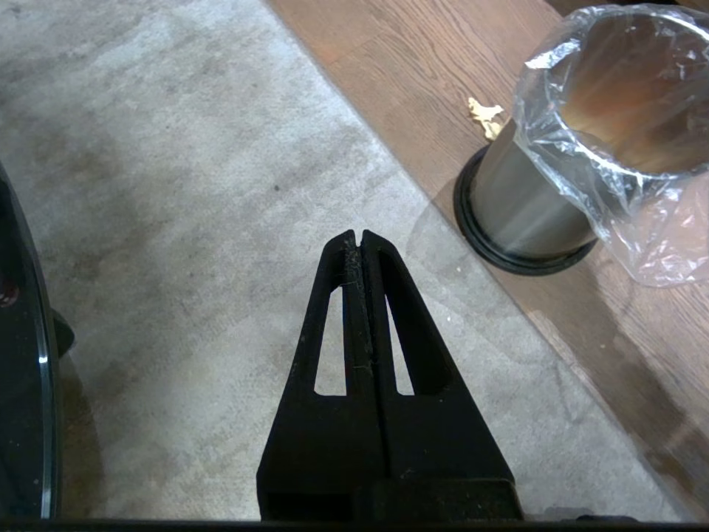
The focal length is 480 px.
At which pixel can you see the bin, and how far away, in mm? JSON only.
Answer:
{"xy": [532, 214], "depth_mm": 649}

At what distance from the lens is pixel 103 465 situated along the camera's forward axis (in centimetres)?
62.8

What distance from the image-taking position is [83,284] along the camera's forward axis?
70.6 cm

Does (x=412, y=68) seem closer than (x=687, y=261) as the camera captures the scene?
No

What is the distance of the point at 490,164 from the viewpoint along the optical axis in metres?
0.682

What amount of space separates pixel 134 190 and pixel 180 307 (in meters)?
0.216

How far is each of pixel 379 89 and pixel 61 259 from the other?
596mm

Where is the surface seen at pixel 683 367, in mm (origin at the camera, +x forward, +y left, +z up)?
(733, -479, -149)

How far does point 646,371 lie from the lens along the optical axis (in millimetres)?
728

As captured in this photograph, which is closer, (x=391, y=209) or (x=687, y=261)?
(x=687, y=261)

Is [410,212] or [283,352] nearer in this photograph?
[283,352]

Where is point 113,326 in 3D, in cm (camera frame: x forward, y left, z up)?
(68.9, 35.9, -9.0)

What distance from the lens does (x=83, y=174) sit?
2.505ft

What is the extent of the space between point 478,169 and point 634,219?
0.965ft

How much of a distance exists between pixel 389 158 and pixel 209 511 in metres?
0.592

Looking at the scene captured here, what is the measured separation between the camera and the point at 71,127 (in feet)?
2.587

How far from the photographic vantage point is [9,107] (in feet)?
2.603

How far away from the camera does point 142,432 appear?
0.645m
